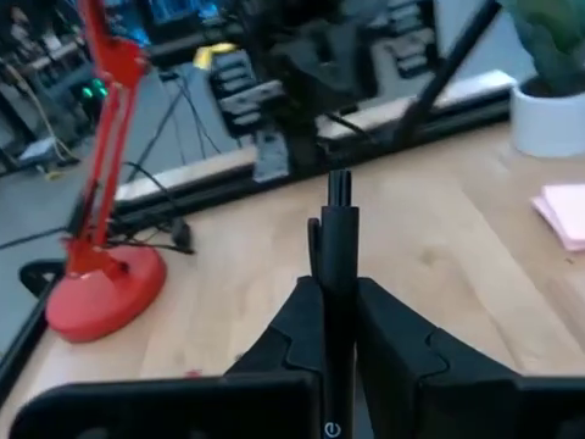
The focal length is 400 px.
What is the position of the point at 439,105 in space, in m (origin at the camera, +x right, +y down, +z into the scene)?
(0.216, -0.167, 0.574)

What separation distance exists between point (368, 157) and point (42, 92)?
402.5 centimetres

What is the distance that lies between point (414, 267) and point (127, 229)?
42.3cm

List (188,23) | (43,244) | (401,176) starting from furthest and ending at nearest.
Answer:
(43,244) > (188,23) > (401,176)

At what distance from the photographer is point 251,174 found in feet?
1.946

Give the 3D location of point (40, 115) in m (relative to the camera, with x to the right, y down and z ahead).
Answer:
(-2.322, -0.962, 3.691)

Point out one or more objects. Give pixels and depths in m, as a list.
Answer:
- black pen (335, 261): 0.099 m

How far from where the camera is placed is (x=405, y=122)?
53.5cm

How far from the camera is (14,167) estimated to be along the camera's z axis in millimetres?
3663

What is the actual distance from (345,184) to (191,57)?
1.042 meters

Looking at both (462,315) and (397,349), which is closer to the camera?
(397,349)

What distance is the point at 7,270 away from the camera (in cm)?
243.2

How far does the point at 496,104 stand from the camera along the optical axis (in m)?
0.535

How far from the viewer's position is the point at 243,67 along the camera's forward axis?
1.047 feet

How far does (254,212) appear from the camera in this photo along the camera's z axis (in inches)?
21.44

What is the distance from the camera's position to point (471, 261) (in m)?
0.362

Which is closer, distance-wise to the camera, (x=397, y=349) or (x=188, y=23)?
(x=397, y=349)

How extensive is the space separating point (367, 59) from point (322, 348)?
28.8cm
